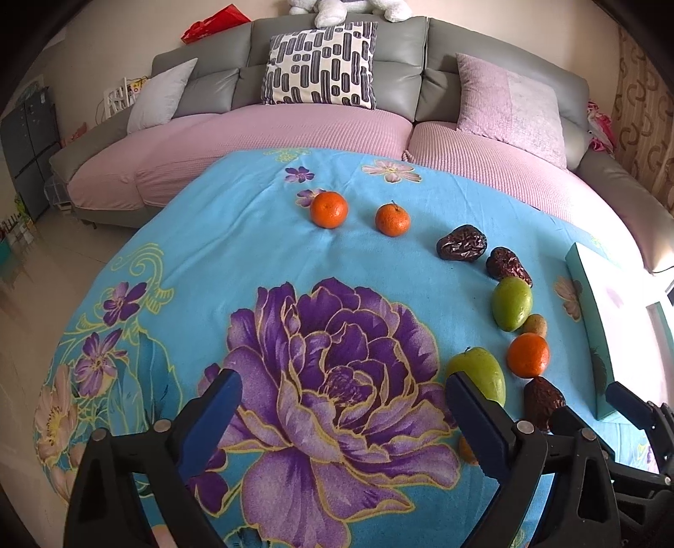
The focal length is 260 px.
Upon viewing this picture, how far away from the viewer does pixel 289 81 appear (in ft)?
1.960

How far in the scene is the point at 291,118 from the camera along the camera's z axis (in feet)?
1.748

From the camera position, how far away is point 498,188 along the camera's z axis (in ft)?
1.287

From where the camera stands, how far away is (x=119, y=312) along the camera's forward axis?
168mm

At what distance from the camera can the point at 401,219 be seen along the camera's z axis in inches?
9.53

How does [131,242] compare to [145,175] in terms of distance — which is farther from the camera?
[145,175]

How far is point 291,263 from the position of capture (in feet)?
0.718

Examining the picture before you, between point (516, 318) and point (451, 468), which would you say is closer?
point (451, 468)

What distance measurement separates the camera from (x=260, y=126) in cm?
50.7

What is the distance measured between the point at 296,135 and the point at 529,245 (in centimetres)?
47.2

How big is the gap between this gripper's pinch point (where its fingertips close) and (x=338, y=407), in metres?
0.036

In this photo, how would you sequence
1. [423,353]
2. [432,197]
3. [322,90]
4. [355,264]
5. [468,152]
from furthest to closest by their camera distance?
[322,90] > [468,152] > [432,197] > [355,264] > [423,353]

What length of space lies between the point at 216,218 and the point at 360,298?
0.614 ft

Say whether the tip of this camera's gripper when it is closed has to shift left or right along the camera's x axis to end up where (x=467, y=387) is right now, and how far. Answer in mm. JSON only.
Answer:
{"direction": "right", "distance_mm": 52}

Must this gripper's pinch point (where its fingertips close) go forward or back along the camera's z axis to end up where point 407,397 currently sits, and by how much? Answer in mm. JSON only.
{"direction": "forward", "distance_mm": 22}

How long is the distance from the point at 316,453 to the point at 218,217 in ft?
0.827

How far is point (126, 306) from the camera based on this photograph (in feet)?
0.567

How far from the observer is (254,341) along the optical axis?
0.559 feet

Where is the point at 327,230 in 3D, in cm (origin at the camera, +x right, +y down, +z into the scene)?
(-1.4, -6.7, 25.3)

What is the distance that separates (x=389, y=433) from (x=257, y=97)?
115.8 cm

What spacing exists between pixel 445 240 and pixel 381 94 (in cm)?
79.6

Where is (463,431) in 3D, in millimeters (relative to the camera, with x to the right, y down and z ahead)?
(50, 55, 88)

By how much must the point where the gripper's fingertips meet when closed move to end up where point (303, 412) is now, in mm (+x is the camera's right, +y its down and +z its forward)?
(-23, 34, 13)

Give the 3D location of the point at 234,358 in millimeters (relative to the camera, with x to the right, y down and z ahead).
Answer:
(-72, 42, 161)

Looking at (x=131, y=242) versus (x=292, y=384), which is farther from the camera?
(x=131, y=242)

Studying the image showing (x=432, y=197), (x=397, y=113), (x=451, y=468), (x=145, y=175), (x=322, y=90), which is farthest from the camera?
(x=397, y=113)

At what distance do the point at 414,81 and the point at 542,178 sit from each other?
611 millimetres
